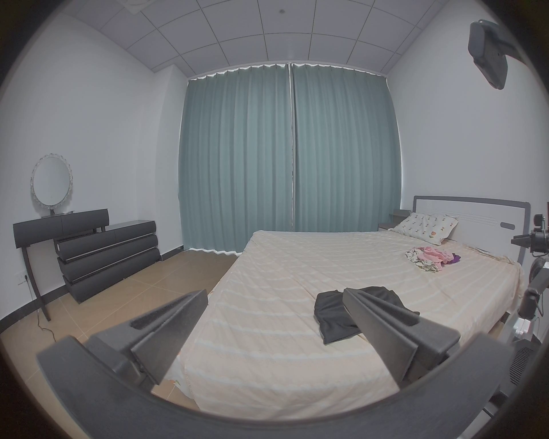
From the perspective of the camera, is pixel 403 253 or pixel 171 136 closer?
pixel 403 253

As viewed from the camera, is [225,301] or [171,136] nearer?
[225,301]

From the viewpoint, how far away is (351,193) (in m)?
1.816

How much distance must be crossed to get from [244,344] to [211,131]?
2343 millimetres

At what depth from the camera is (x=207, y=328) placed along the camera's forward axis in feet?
1.085

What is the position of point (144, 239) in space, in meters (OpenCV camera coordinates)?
(-1.543, 0.240, 1.417)

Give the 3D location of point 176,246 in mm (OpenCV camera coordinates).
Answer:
(-1449, 398, 1957)

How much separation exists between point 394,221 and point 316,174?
4.437 ft

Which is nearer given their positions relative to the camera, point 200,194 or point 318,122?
point 318,122

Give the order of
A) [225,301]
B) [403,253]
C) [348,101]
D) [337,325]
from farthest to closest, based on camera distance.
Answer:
[348,101] > [403,253] > [225,301] > [337,325]

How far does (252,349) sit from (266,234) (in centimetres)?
117.1

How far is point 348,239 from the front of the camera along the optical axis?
126.2cm

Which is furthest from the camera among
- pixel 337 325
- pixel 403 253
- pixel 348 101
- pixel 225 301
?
pixel 348 101

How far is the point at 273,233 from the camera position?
153.6 cm

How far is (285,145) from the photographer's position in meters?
1.796

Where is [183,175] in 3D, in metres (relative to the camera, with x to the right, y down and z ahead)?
(-1.346, -0.652, 1.952)

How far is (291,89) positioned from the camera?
1.664 metres

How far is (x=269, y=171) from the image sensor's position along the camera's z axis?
1.866m

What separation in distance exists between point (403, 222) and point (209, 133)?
2.813 metres

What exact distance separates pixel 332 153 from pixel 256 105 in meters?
1.248

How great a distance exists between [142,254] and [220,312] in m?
1.692

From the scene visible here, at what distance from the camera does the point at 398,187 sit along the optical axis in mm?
1741

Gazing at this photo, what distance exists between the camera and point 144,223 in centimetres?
142.0
